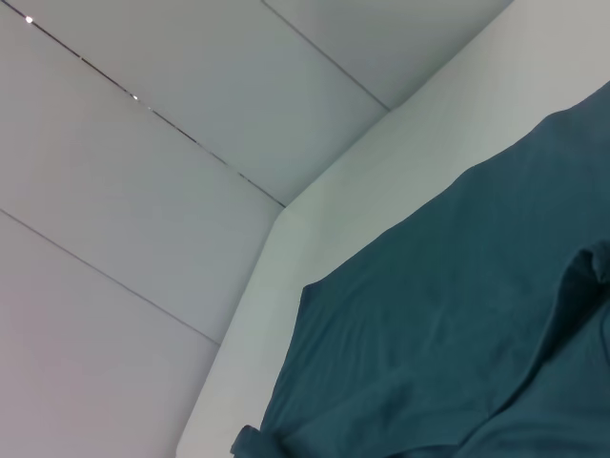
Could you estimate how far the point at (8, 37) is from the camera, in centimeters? 112.7 centimeters
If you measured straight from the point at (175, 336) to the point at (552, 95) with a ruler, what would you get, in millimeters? 743 millimeters
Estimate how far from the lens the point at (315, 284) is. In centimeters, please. 82.7 centimeters
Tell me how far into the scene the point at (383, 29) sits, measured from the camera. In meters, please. 0.969 meters
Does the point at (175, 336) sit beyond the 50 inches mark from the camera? no
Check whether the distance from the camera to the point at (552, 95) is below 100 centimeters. yes
